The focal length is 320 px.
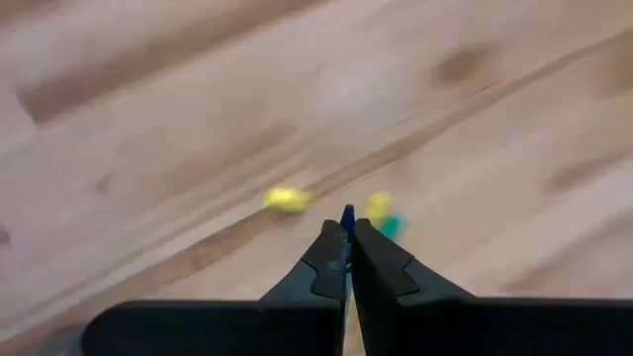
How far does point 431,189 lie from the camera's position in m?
0.206

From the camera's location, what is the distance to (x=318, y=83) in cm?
18.1

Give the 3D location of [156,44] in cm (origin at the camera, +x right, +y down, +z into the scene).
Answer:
(-8.2, -6.9, 16.1)

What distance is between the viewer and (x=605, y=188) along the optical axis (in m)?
0.235

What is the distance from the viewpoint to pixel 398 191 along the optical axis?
0.660 feet

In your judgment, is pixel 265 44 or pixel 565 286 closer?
pixel 265 44

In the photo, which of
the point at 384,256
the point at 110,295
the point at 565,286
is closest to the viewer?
the point at 384,256

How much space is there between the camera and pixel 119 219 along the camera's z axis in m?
0.170

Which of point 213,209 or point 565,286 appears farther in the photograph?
point 565,286

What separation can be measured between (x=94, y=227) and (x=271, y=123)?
109 mm

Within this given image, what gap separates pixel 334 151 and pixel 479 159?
98 millimetres

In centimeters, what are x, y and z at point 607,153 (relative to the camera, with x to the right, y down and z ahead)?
(21.0, -2.0, 23.0)

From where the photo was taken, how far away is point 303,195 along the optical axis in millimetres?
189

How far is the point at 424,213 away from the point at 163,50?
0.582ft

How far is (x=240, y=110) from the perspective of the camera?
0.571ft

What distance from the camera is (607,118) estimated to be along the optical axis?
22.5 centimetres

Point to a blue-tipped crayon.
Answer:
(347, 214)
